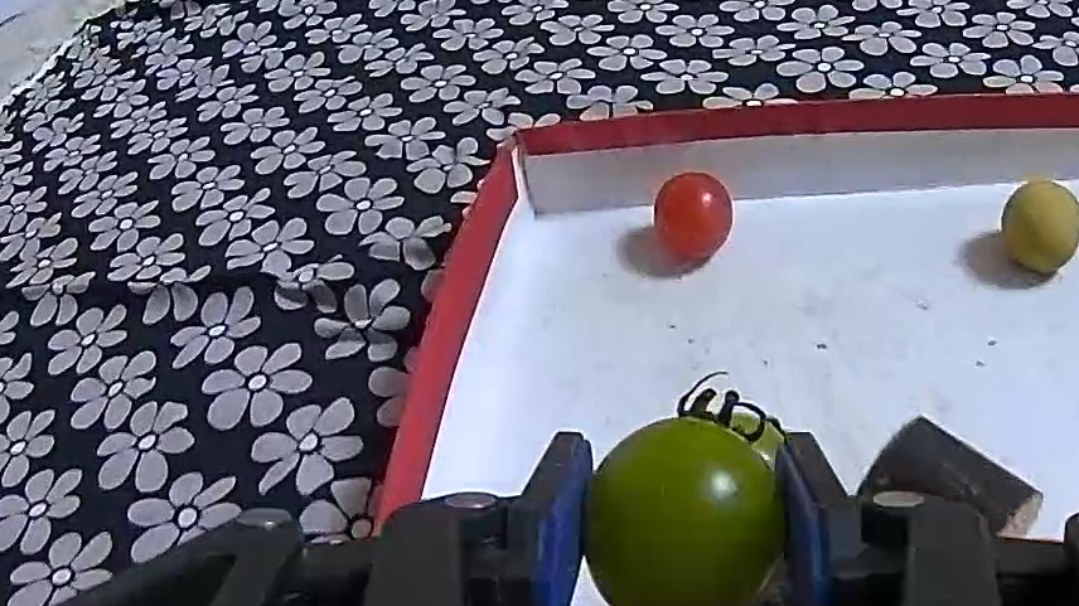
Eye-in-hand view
If you stood behind the camera looking the way it points, which hand would be on the side of the red-rimmed white tray at (864, 297): right or left? right
Pushing a blind up over this picture from the bottom, which disappears first: the red tomato at (695, 213) or the green tomato at (681, 503)? the green tomato
Which wording, closer to or farther from, turns 'the green tomato at (681, 503) is ___ the lens than the red tomato at (695, 213)' into a correct statement? closer to
Of the two sideways gaps around the red-rimmed white tray at (864, 297), is the gap to the left border the larger one? yes
